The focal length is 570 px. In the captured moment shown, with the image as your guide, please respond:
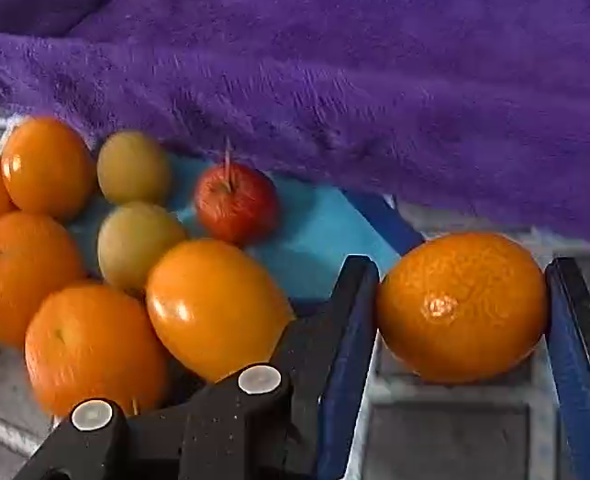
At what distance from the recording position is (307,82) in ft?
0.435

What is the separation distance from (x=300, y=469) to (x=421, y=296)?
0.146ft

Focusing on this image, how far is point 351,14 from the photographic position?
0.605ft

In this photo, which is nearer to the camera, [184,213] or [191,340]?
[191,340]

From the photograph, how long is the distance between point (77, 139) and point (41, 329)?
0.065m

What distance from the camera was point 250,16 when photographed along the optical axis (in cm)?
20.0

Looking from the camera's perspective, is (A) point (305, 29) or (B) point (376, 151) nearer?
(B) point (376, 151)

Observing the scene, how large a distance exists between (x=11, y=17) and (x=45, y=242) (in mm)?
127

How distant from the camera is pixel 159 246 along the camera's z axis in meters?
0.146

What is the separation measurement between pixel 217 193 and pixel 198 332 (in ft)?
0.133

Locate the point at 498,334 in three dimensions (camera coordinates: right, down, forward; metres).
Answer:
(0.037, 0.018, 0.100)

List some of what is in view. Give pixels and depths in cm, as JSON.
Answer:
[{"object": "small red fruit", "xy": [237, 205], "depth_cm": 14.8}, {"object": "orange mandarin", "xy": [461, 308], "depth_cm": 10.1}, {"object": "purple towel", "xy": [496, 19], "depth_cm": 16.4}]

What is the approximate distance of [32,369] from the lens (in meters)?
0.135

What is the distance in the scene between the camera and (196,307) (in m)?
0.127

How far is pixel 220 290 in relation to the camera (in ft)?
0.417

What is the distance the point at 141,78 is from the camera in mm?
159

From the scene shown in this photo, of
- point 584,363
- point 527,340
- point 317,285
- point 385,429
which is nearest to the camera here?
point 584,363

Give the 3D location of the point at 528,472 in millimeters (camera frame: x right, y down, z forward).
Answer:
(47, 53, 110)
